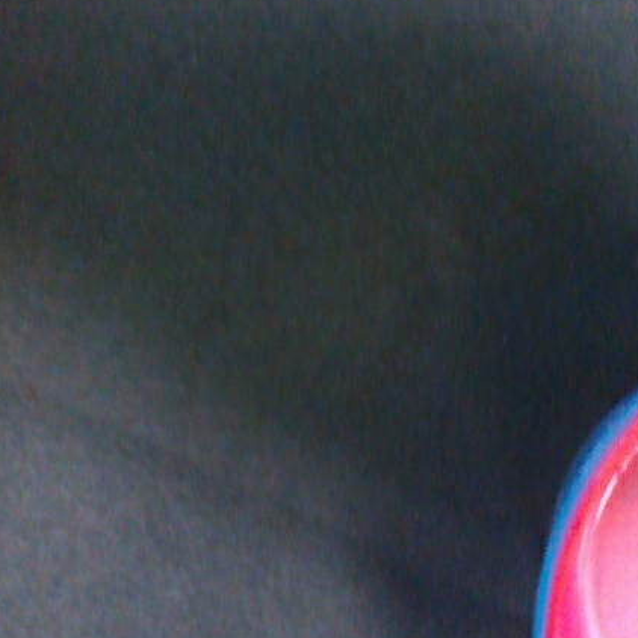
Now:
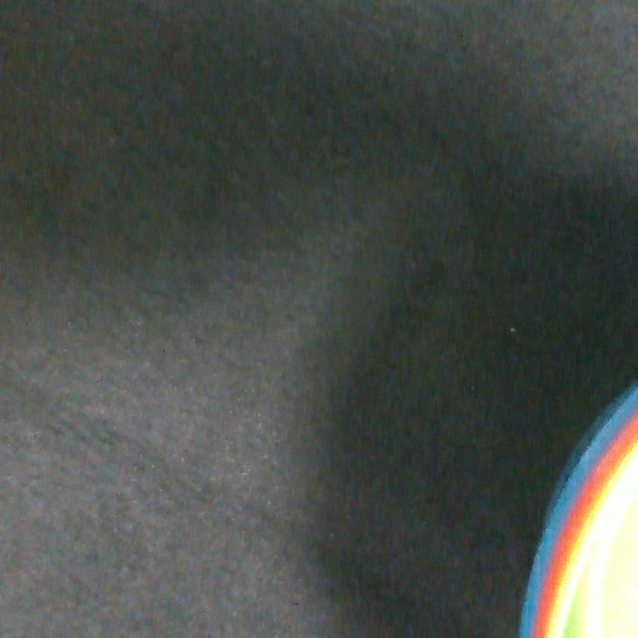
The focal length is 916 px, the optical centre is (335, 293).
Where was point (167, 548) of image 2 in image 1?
[207, 547]
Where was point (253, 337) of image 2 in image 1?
[274, 357]
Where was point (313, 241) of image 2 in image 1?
[323, 269]
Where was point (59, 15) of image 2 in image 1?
[90, 82]
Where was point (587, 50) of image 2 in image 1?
[554, 92]
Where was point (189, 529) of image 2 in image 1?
[227, 530]
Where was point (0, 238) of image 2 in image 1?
[46, 280]
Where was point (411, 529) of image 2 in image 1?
[423, 519]
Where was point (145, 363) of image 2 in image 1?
[180, 385]
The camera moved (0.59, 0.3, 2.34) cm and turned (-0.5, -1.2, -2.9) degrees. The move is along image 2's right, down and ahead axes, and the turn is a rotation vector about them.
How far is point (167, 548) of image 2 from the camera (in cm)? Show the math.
Same point in image 1: (207, 547)
Lens distortion: small
Without the rotation = (207, 547) rotated by (0.5, 1.2, 2.9) degrees = (214, 531)
Disparity in x = 214 - 167 = 47 px
Pixels from centre = 214 - 335 = -121 px
Depth = (focal length × move right - pixels from centre × move ahead) / disparity = (916 × 0.59 - (-121) × 2.34) / 47 = (540.44 - (-283.14)) / 47 = 823.58 / 47 = 17.5 cm
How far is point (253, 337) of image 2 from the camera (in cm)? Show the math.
Same point in image 1: (274, 357)
Lens distortion: small
Without the rotation = (274, 357) rotated by (0.5, 1.2, 2.9) degrees = (290, 346)
Disparity in x = 290 - 253 = 37 px
Pixels from centre = 290 - 335 = -45 px
Depth = (focal length × move right - pixels from centre × move ahead) / disparity = (916 × 0.59 - (-45) × 2.34) / 37 = (540.44 - (-105.3)) / 37 = 645.74 / 37 = 17.5 cm
